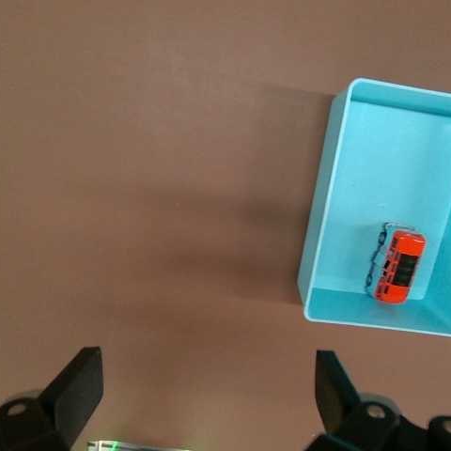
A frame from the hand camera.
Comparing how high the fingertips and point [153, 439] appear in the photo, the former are higher.
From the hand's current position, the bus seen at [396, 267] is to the right.
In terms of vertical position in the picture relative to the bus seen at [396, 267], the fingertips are further down.
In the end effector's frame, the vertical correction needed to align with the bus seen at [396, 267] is 43 mm down.
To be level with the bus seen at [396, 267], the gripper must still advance 368 mm.
